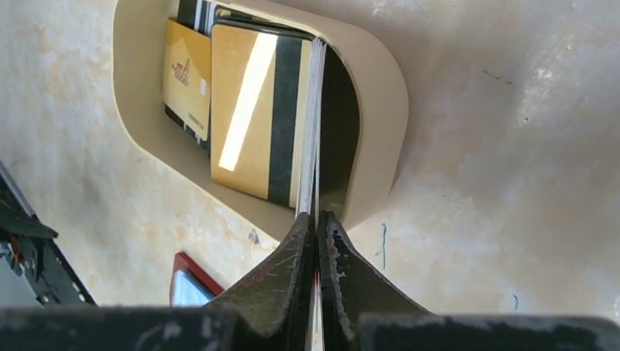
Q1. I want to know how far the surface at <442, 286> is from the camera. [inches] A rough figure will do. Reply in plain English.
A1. The surface at <442, 286> appears at a camera distance of 8 in.

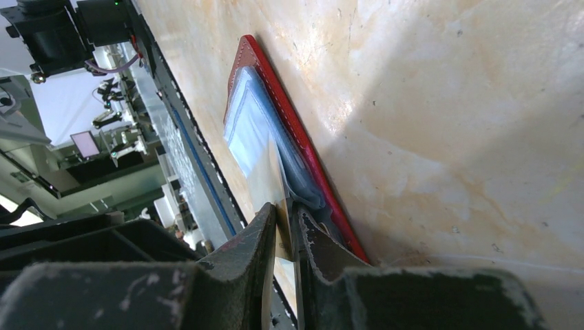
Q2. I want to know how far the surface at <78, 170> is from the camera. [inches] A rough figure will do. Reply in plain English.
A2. The surface at <78, 170> appears at a camera distance of 180 in.

